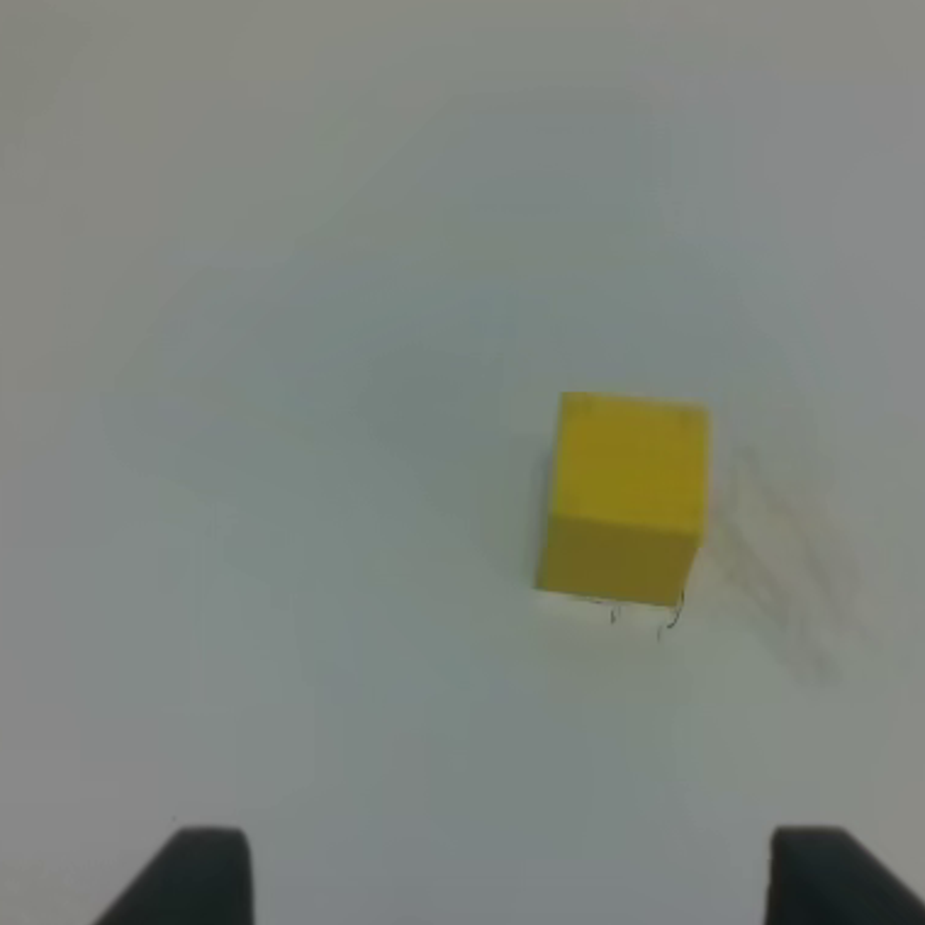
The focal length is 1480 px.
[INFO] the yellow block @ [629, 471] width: 0.032 m
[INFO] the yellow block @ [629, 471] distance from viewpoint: 0.312 m
